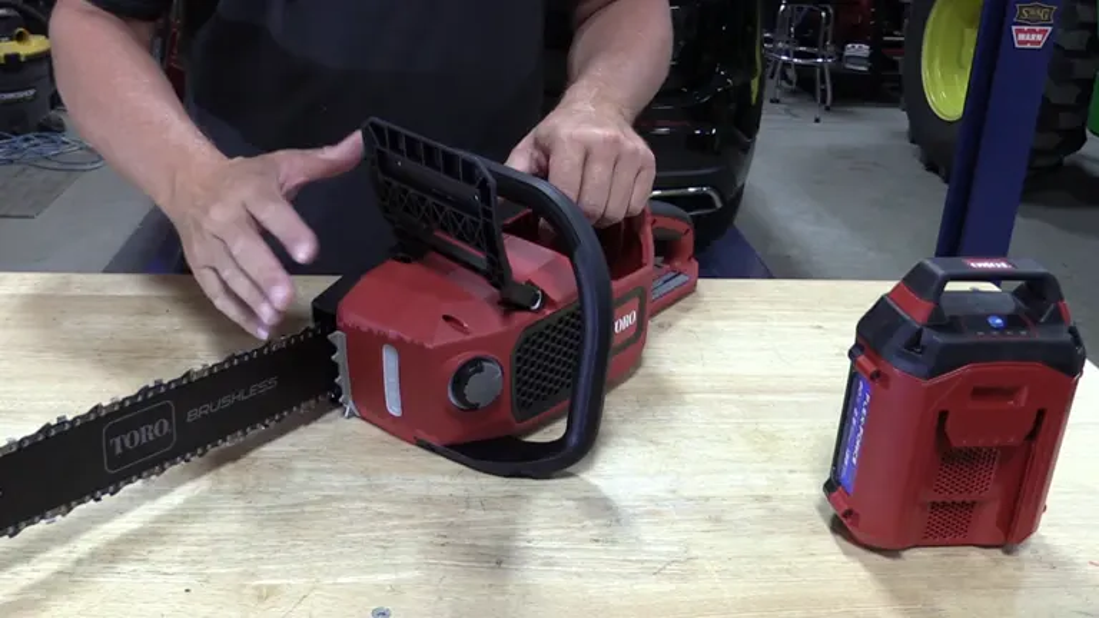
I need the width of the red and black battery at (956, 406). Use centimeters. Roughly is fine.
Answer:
I'd estimate 18cm.
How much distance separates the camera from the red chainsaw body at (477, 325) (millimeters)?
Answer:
1253mm from the camera.
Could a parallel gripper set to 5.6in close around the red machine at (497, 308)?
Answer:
no
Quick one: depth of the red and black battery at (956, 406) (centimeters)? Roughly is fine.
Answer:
Approximately 112cm.
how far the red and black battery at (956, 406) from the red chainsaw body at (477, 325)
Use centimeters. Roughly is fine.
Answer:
The distance is about 40cm.
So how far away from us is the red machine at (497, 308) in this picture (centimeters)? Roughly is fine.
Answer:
127cm from the camera.
